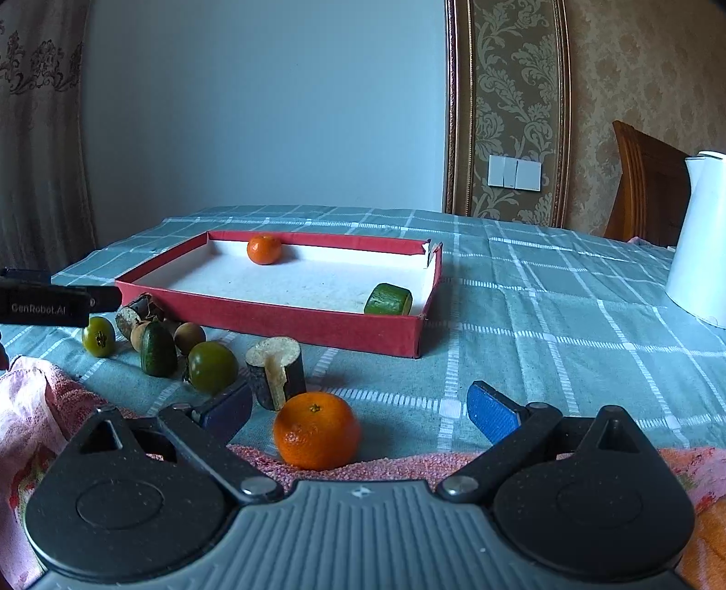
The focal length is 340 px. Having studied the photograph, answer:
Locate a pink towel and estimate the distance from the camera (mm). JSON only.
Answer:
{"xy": [409, 464], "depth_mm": 146}

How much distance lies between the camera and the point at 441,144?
0.913m

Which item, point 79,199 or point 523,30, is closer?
point 523,30

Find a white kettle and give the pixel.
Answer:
[703, 244]

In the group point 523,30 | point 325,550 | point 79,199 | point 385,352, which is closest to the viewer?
point 325,550

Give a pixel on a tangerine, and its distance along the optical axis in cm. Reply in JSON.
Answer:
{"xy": [264, 249], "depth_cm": 40.4}

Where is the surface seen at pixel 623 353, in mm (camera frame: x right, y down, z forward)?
(237, 52, 243)

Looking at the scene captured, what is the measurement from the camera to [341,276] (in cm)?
38.8

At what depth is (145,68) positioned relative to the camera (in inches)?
30.58

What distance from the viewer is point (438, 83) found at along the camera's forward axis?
2.742ft

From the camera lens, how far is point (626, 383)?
0.207m

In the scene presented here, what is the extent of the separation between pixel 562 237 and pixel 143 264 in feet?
2.287

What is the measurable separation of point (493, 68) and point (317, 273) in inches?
32.55

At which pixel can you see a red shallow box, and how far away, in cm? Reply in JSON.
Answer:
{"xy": [290, 318], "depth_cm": 25.4}

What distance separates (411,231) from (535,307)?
0.295 meters

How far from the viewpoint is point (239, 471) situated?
60 mm

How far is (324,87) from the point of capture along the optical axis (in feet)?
2.799

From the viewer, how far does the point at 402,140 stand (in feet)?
2.997

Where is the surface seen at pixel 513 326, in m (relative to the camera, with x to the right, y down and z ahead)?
(0.137, 0.028, 0.292)

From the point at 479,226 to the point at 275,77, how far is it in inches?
28.51

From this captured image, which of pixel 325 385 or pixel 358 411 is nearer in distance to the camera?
pixel 358 411

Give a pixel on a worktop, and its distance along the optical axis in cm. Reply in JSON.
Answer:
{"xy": [569, 295], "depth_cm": 35.0}
